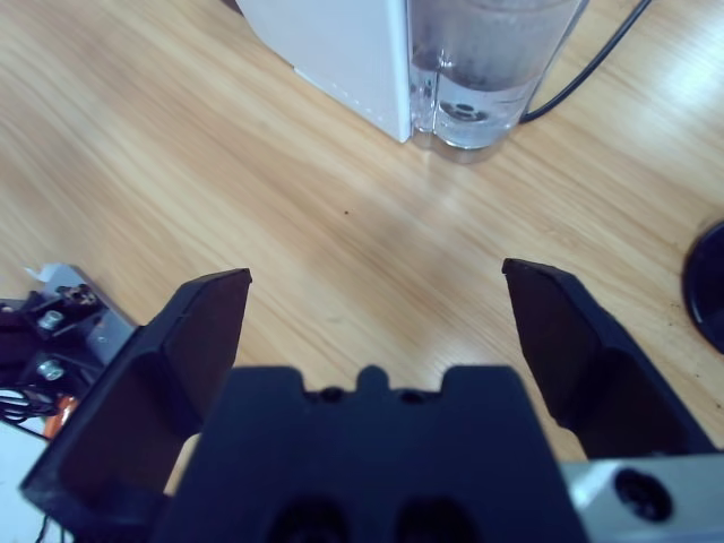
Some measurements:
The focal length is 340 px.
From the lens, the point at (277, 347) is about 28.3 cm away.
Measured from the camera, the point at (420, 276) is 27.3 cm away.
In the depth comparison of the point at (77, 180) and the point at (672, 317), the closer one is the point at (672, 317).
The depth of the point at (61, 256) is 31.9 cm.
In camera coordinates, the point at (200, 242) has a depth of 30.1 cm.
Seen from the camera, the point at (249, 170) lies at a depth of 30.1 cm.
